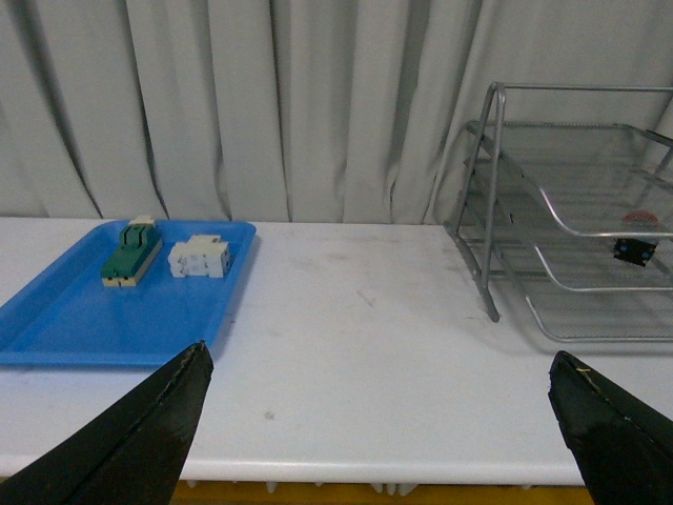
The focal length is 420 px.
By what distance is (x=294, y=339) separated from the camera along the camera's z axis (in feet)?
1.621

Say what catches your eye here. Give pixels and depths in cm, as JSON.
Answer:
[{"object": "green-and-cream switch", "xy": [131, 254], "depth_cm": 60.2}, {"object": "rack", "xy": [493, 201], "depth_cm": 52.5}, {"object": "tray", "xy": [63, 337], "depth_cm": 48.9}, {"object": "white block", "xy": [198, 258], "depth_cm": 58.2}]

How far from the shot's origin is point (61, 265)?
570 mm

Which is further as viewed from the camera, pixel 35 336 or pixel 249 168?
pixel 249 168

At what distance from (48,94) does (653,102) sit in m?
0.909

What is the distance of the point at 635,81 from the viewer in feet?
2.007

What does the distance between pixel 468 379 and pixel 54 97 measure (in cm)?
70.6

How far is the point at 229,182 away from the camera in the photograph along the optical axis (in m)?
0.699

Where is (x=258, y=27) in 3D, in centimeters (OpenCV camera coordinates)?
(-10.6, -31.4, 56.7)

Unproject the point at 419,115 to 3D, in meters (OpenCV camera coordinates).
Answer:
(0.125, -0.217, 0.631)

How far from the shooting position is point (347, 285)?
1.944 ft

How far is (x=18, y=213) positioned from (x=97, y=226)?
204 millimetres

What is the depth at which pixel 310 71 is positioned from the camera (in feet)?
1.973

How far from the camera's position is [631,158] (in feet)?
2.176

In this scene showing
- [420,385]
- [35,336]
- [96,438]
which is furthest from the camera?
[35,336]

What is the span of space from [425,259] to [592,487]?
22.84 inches

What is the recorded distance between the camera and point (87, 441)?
0.067 m

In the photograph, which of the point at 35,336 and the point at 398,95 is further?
the point at 398,95
